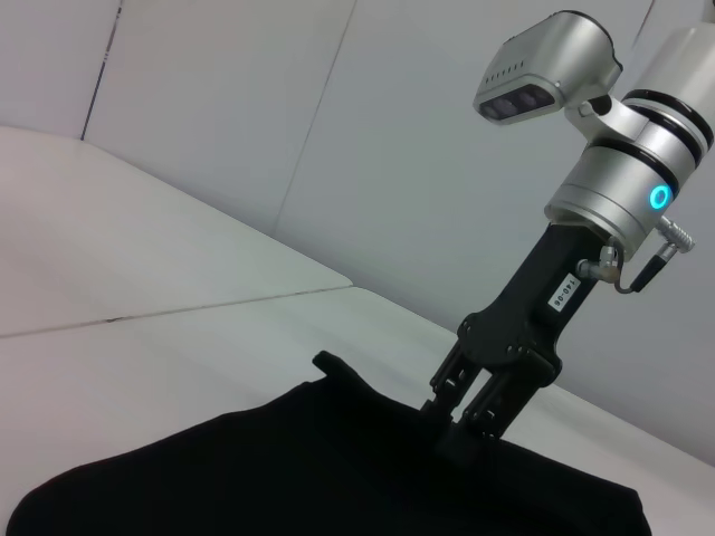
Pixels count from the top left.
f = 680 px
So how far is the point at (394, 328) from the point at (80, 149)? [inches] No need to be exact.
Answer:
24 in
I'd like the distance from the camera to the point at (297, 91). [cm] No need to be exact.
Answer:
97 cm
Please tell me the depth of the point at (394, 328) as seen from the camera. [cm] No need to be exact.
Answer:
80 cm
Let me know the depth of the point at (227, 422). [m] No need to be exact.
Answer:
0.43 m
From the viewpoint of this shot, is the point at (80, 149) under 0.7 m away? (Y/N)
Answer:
N
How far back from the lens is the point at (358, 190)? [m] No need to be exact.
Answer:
0.95 m
